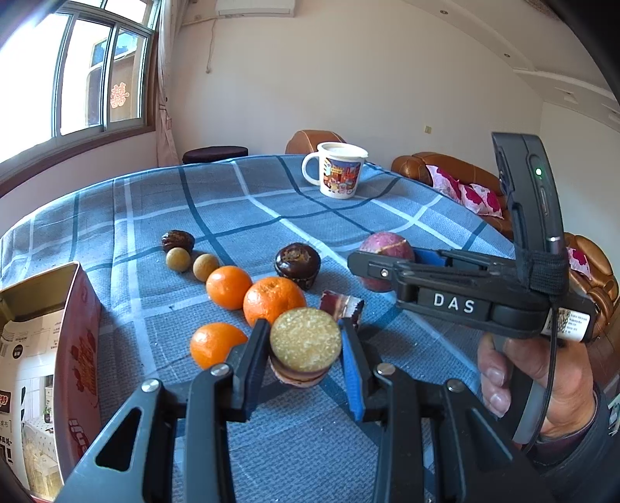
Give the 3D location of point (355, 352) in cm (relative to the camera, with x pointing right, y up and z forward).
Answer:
(2.1, -3.5, 8.8)

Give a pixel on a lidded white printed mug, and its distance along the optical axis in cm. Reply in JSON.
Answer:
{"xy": [338, 170], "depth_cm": 41.0}

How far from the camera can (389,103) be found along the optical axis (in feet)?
6.598

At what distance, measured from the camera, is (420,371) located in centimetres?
15.2

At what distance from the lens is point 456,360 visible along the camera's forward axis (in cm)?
15.9

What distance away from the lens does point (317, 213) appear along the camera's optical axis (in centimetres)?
37.5

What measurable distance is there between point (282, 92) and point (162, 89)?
1.190 meters

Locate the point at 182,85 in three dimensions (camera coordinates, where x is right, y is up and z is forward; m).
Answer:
(-1.235, 1.838, 1.661)

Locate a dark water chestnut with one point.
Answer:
[297, 264]

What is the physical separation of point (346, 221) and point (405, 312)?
0.642 feet

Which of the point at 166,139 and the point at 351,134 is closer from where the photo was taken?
the point at 166,139

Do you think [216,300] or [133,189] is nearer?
[216,300]

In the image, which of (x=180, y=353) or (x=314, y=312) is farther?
(x=180, y=353)

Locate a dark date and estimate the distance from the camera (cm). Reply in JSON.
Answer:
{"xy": [177, 241], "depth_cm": 22.1}

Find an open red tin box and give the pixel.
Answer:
[74, 348]

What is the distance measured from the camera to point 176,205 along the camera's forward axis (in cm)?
33.0

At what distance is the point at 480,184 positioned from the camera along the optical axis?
2.254 meters

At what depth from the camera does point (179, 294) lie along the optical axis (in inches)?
7.63

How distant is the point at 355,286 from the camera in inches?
9.02

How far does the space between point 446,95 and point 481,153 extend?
40.28 inches

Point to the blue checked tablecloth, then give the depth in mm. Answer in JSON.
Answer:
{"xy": [271, 216], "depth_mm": 340}

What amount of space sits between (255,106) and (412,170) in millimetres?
1732
